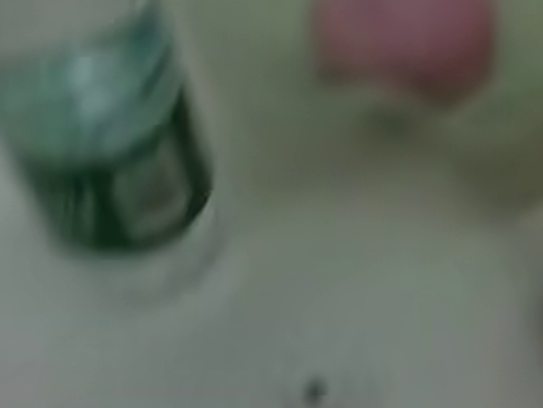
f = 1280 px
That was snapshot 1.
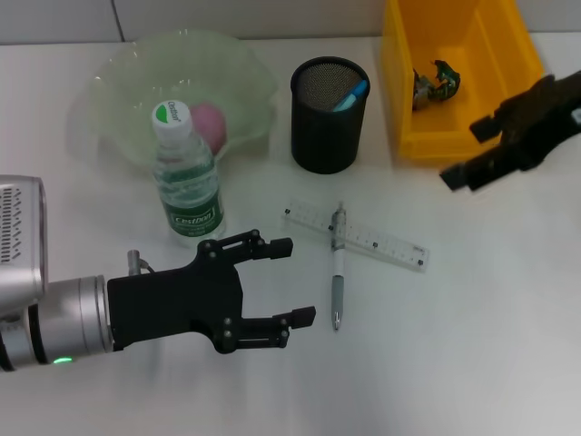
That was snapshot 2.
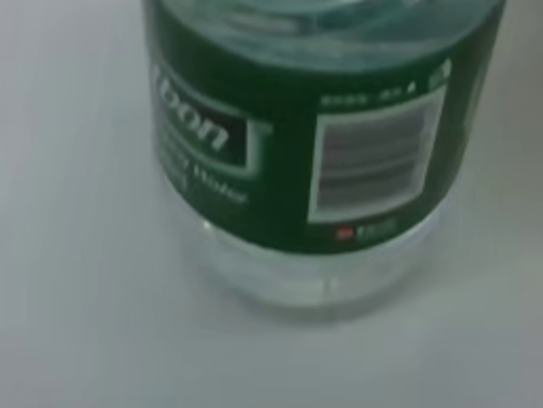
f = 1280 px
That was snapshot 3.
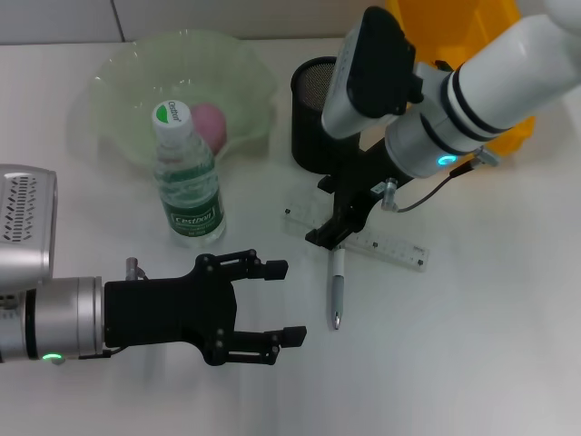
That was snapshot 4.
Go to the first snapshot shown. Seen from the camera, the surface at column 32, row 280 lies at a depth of 0.433 metres.
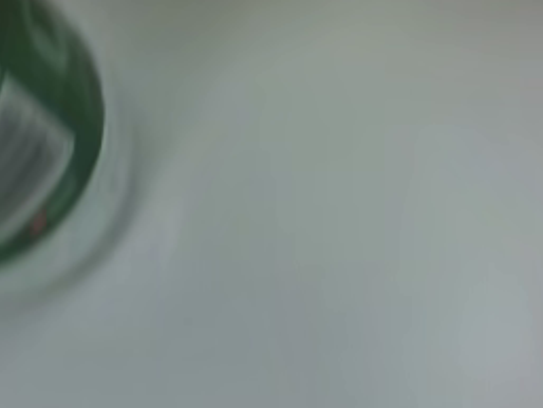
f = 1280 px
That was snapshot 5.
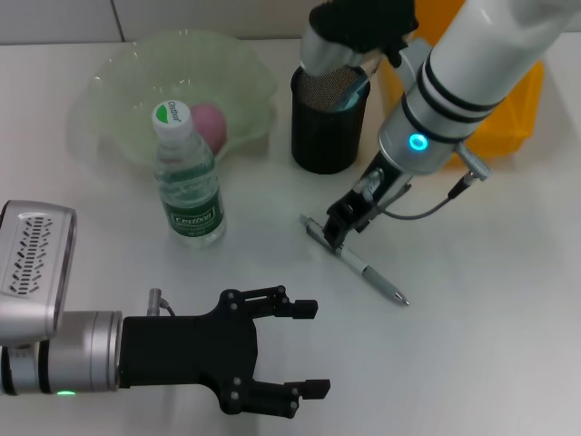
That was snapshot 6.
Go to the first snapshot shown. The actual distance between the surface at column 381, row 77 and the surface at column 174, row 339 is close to 0.112 metres.
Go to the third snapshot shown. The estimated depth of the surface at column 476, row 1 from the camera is 0.181 metres.
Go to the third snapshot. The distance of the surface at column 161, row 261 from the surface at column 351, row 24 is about 0.094 metres.
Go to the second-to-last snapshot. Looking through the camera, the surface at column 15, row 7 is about 0.182 metres away.
